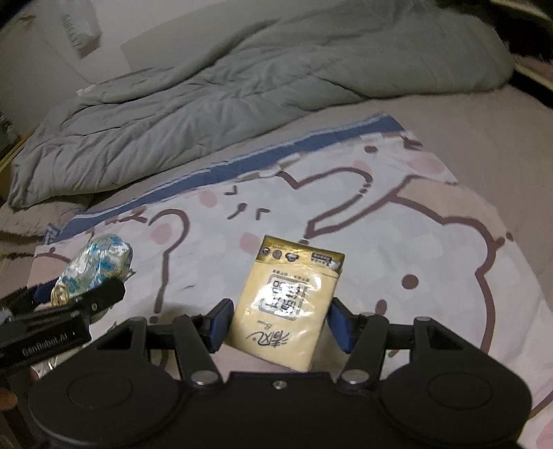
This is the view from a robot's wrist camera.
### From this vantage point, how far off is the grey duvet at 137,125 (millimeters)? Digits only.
582

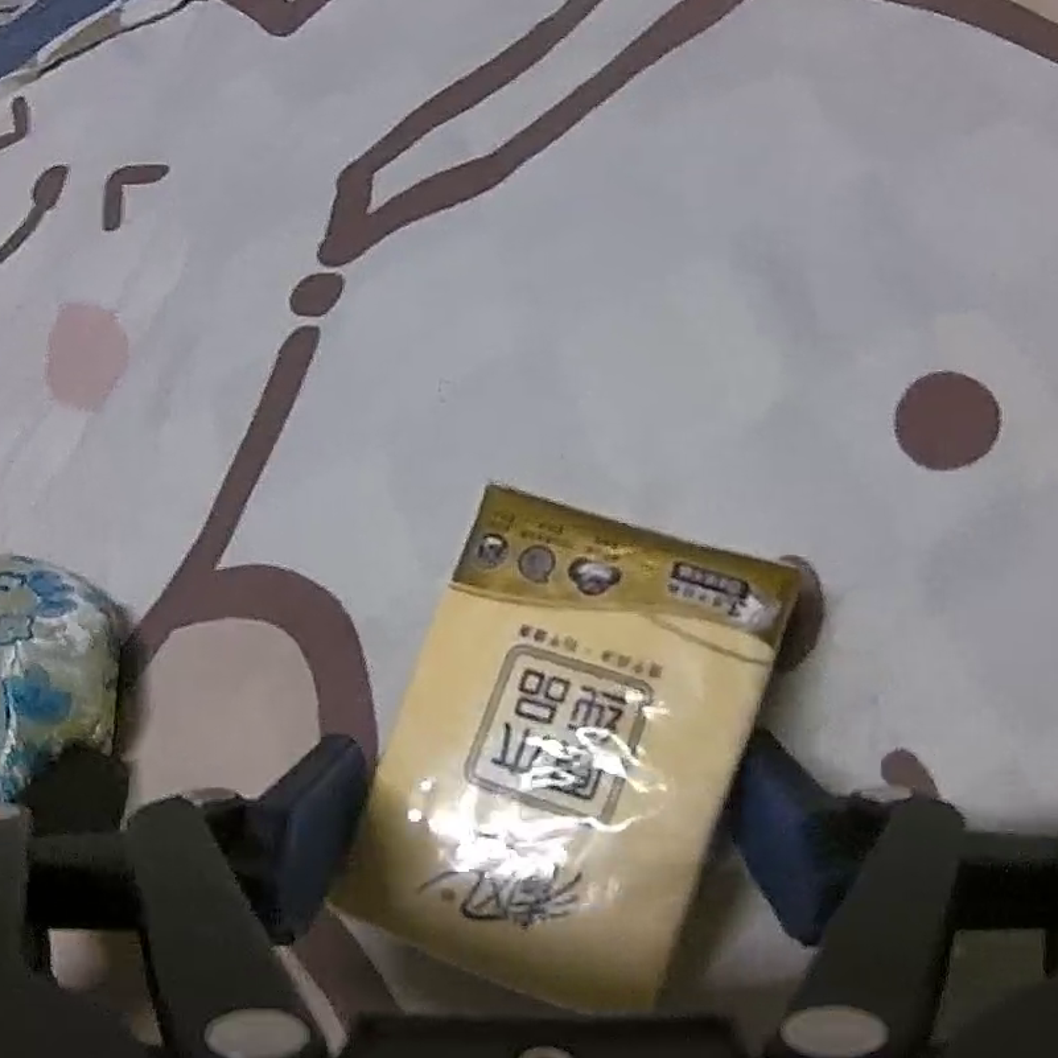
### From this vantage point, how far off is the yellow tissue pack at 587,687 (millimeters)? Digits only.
131

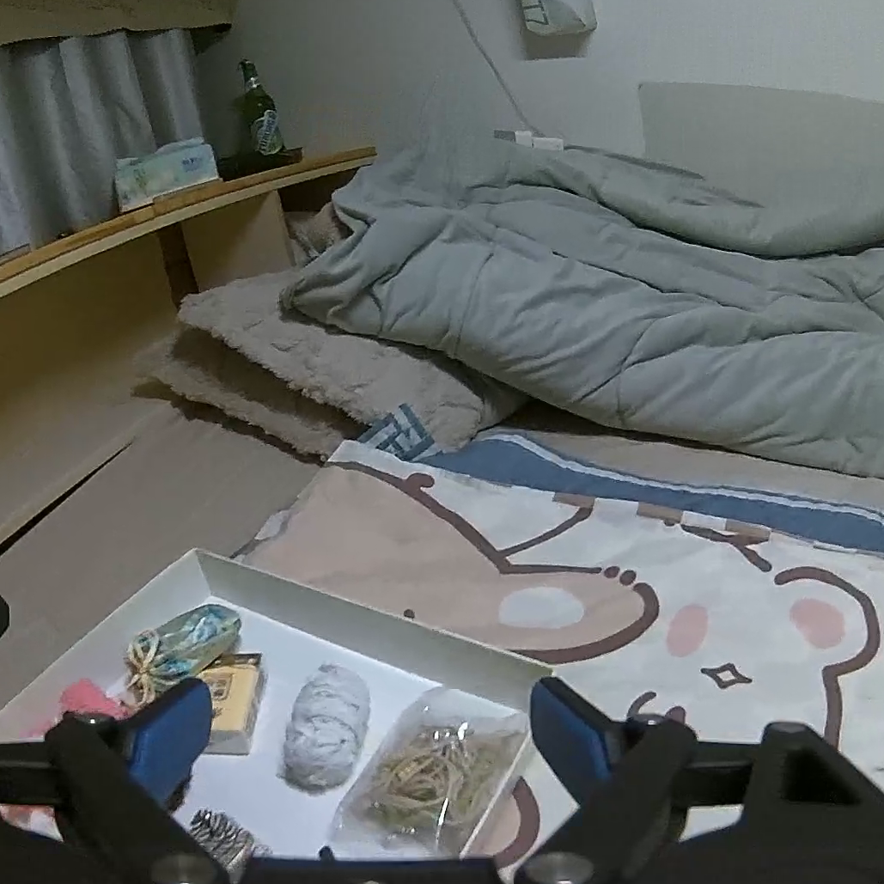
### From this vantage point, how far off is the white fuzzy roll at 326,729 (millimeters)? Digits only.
372

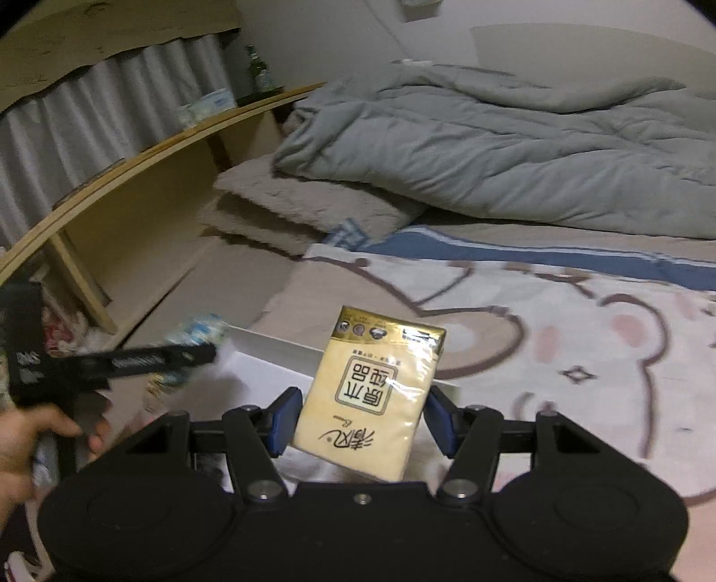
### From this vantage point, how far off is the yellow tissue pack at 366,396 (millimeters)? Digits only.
126

